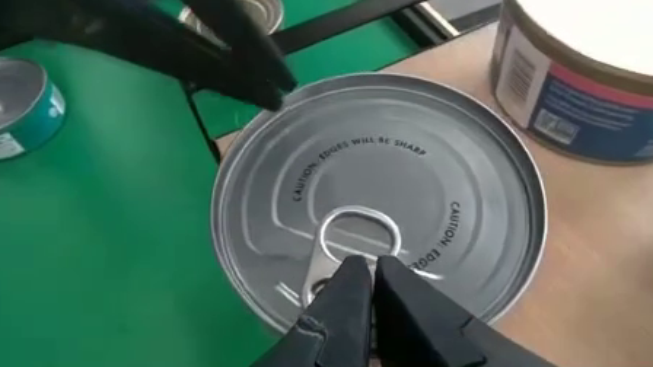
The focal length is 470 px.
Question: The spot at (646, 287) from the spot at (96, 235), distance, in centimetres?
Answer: roughly 32.1 cm

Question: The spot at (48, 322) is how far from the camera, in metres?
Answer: roughly 0.298 m

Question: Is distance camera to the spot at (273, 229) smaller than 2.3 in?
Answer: no

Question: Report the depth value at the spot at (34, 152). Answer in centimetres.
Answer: roughly 37.9 cm

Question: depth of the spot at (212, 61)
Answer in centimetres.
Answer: roughly 10.6 cm

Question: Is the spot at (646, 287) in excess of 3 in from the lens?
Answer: yes

